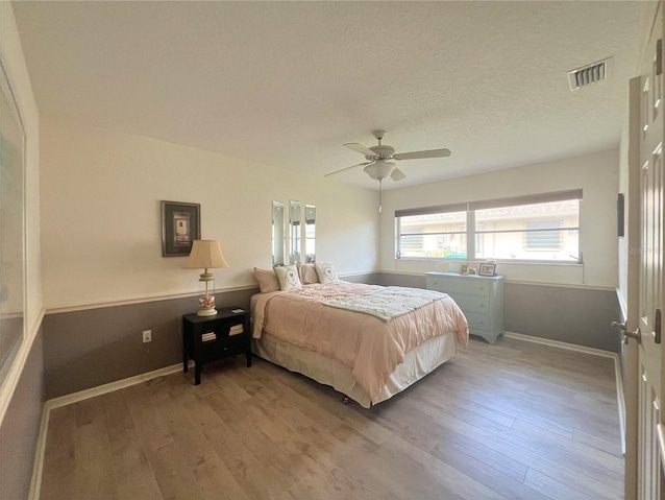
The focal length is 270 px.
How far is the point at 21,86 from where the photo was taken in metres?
1.51

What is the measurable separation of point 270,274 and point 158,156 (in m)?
1.78

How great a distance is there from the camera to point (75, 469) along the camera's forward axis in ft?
5.32

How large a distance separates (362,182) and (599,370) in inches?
153

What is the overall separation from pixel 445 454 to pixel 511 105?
2604 millimetres

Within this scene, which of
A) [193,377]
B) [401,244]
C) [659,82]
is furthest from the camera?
[401,244]

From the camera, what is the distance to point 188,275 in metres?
3.04

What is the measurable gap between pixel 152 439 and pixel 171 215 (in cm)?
204

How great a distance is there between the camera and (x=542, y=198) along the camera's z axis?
12.0 feet

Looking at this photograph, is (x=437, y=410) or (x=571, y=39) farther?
(x=437, y=410)

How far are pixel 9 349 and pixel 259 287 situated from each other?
2.51 m

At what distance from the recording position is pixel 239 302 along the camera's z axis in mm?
3410

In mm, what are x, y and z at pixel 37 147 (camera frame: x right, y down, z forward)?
(-2336, -805, 2125)

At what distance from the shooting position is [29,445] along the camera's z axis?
1.47 m

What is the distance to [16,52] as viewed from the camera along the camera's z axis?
136 centimetres

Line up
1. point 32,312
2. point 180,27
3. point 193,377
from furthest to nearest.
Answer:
1. point 193,377
2. point 32,312
3. point 180,27

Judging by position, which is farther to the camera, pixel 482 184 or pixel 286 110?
pixel 482 184

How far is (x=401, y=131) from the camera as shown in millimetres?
2611

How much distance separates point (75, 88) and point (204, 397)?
2.59 metres

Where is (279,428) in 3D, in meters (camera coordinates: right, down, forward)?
(-0.39, 1.32, 1.99)

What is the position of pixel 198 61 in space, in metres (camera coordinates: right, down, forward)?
(-0.81, -1.14, 1.62)

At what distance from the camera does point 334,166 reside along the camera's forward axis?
3.78 meters

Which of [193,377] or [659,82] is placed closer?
[659,82]
